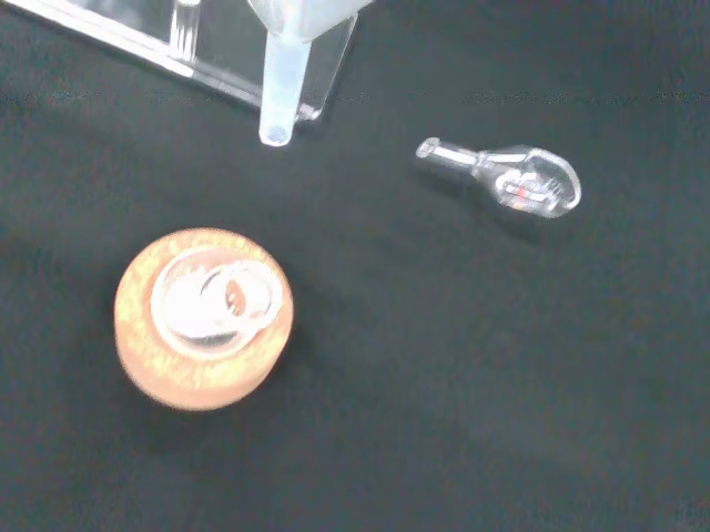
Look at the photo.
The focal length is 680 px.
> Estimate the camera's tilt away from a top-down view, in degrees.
31°
